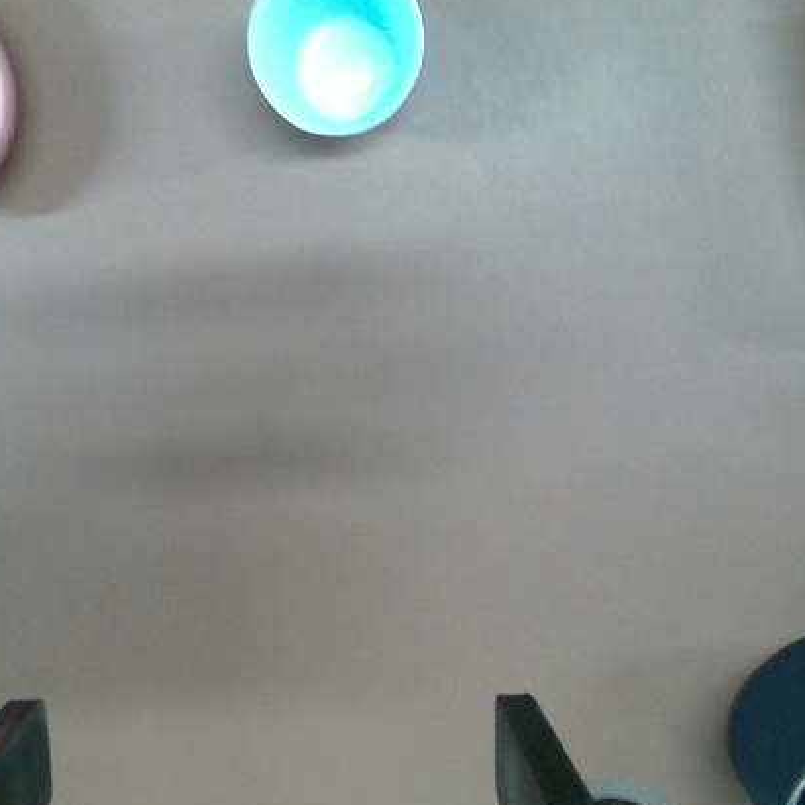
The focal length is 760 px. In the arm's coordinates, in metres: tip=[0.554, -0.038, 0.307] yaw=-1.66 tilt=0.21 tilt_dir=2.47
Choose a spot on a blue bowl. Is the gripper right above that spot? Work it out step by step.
Blue bowl: at (334, 32)
Going straight down, the gripper lands at: (362, 379)
Error right in the image ≈ -0.016 m
Error up in the image ≈ 0.189 m
Image right, in the arm's axes = (cos(yaw), sin(yaw)) = (cos(-1.66), sin(-1.66)) = (-0.089, -0.996)
Image up, in the arm's axes = (-sin(yaw), cos(yaw)) = (0.996, -0.089)
Move = error right · image right + error up · image up = -0.016 · (-0.089, -0.996) + 0.189 · (0.996, -0.089) = (0.190, -0.001) m
Goal = tip + move = (0.554, -0.038) + (0.190, -0.001) = (0.744, -0.039) m
Distance to move = √(0.190² + (-0.001)²) = 0.190 m
Lined up (within 0.02 m)? 0.190 ≥ 0.02, so no
